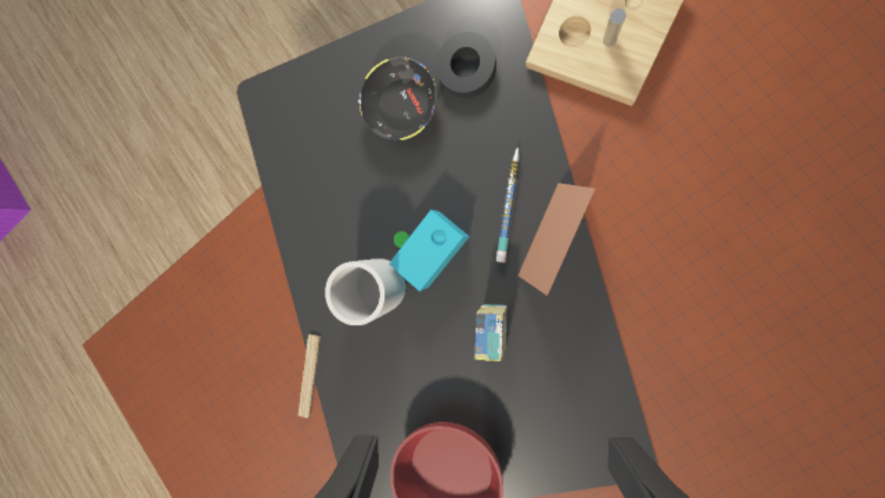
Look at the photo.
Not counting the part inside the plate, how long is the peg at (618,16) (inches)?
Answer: 1.8
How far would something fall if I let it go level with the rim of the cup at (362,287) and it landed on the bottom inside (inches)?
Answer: 2.6
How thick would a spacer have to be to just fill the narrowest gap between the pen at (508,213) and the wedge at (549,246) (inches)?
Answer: 0.7
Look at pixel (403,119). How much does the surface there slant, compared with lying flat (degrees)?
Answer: 0
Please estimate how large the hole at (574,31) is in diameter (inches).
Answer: 1.2
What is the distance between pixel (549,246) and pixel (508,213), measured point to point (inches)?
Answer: 2.3
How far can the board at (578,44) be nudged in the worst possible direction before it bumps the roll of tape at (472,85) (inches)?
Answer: 1.3
